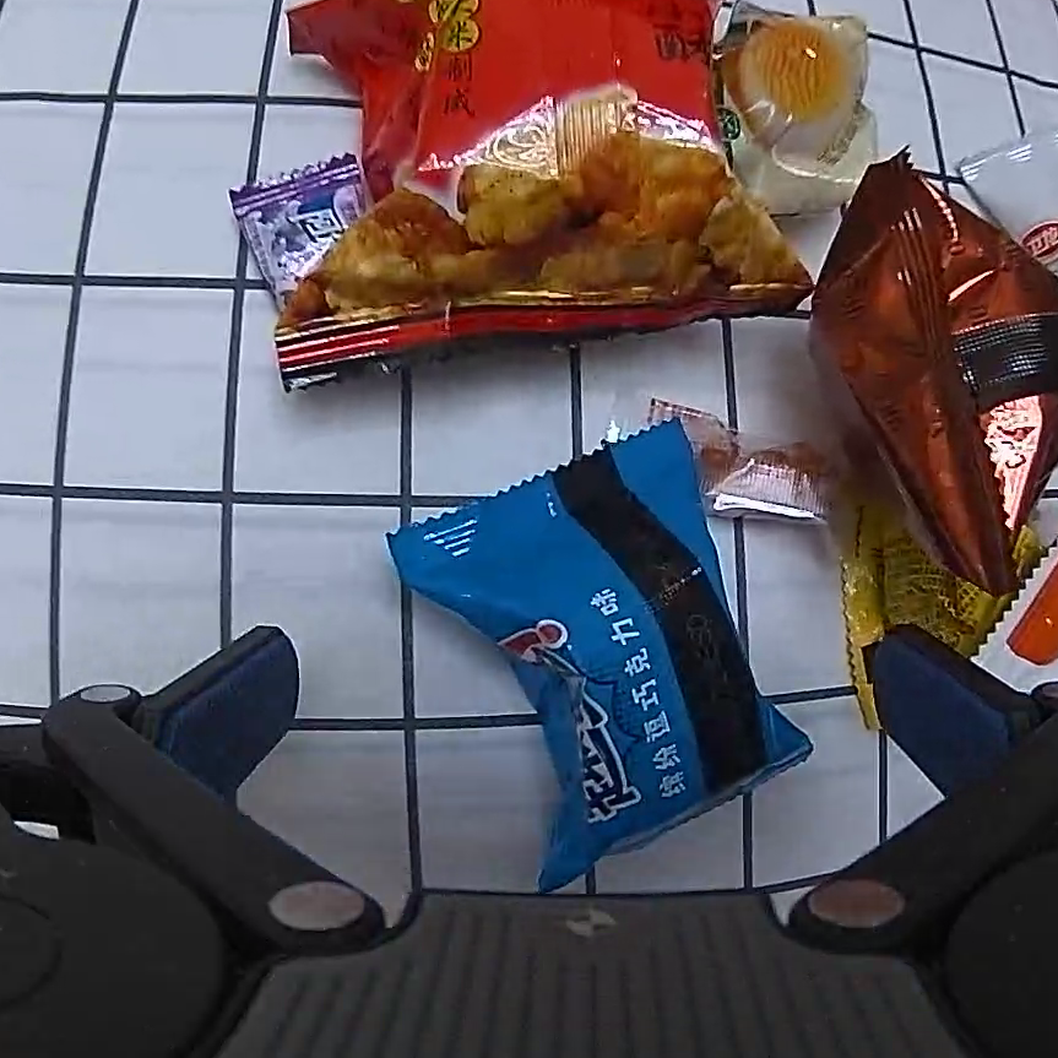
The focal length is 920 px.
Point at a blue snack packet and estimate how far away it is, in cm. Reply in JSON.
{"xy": [587, 570], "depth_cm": 16.5}
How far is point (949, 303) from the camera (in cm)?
16.2
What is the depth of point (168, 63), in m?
0.194
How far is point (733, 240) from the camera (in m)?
0.166
